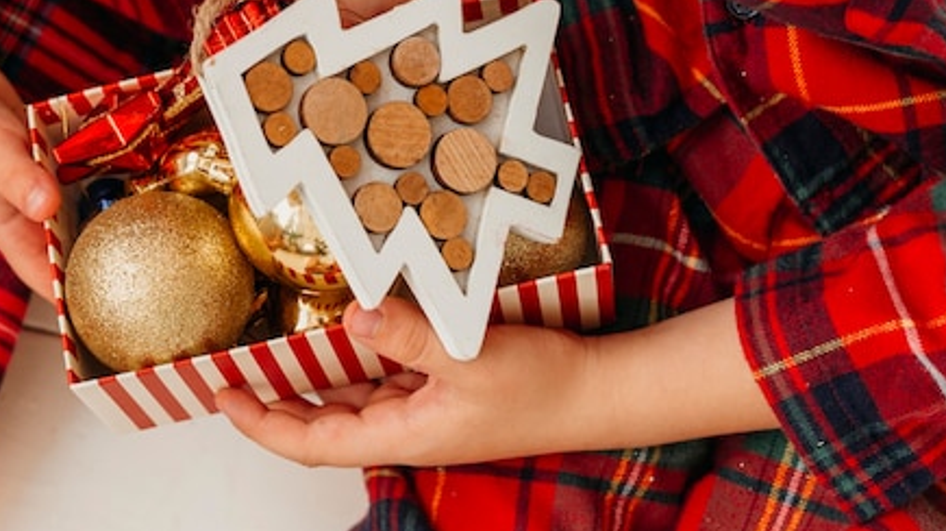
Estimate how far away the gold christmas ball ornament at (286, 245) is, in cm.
60.8
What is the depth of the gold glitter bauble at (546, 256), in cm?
62.4
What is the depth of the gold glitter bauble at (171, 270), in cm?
61.7
